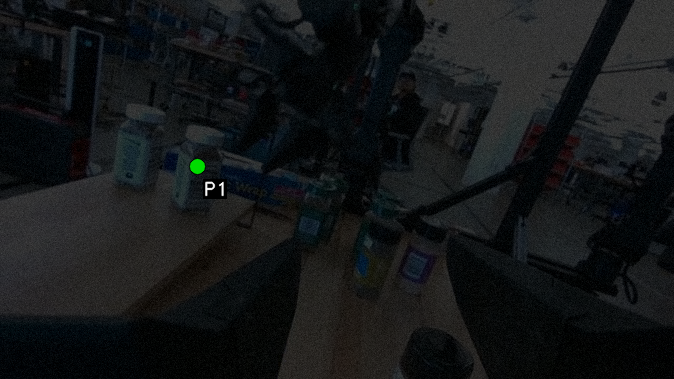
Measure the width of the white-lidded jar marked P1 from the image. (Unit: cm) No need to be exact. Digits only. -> 6
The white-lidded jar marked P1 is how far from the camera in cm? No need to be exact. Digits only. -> 43
